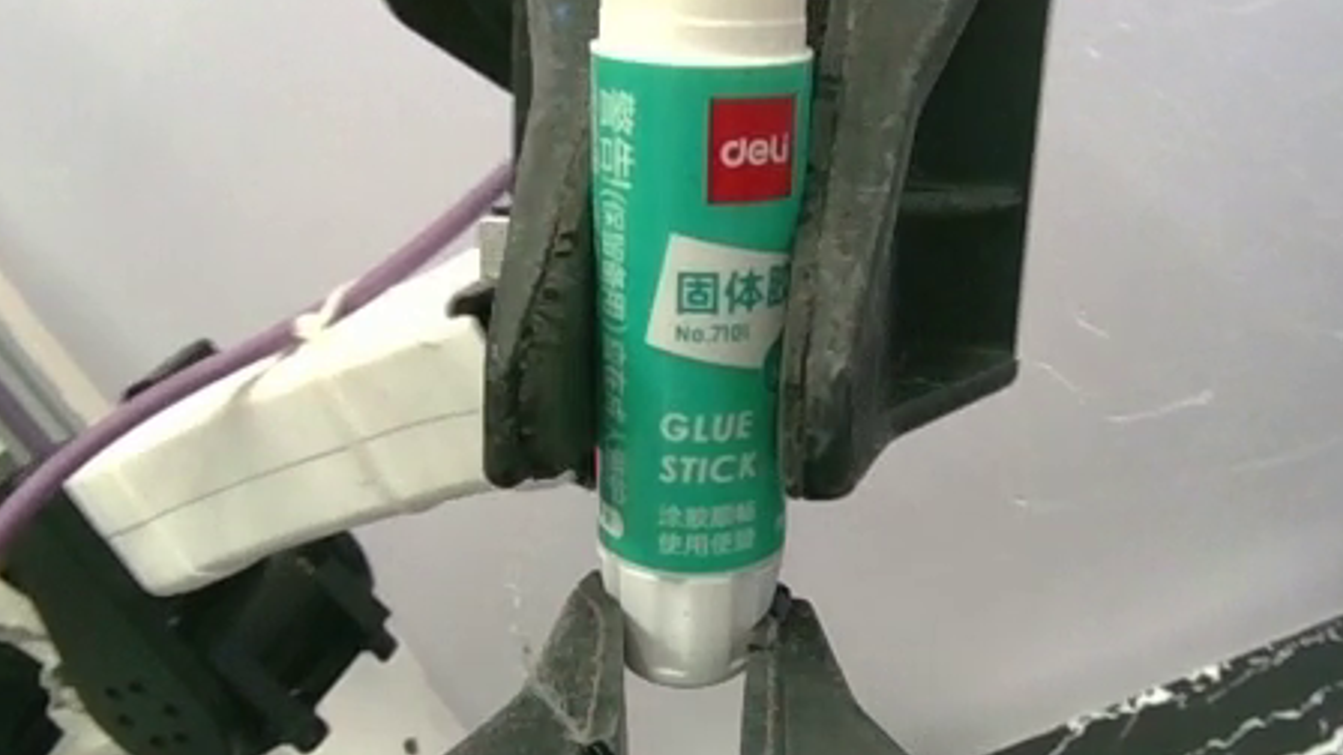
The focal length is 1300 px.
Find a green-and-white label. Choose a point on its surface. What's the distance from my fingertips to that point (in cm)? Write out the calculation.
Where the fingertips would meet: pixel (700, 620), depth ≈ 14.9 cm
Green-and-white label: pixel (690, 124), depth ≈ 10.7 cm
Forward = object depth − fingertip depth = 10.7 − 14.9 = -4.2 cm
Right of the fingertips ≈ 0.1 cm
Down from the fingertips ≈ -4.6 cm
Straight-line distance = √(forward² + right² + down²) = √((-4.2)² + 0.1² + (-4.6)²) = 6.2 cm
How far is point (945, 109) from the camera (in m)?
0.169
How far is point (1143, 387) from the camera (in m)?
0.733
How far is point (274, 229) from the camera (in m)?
0.704
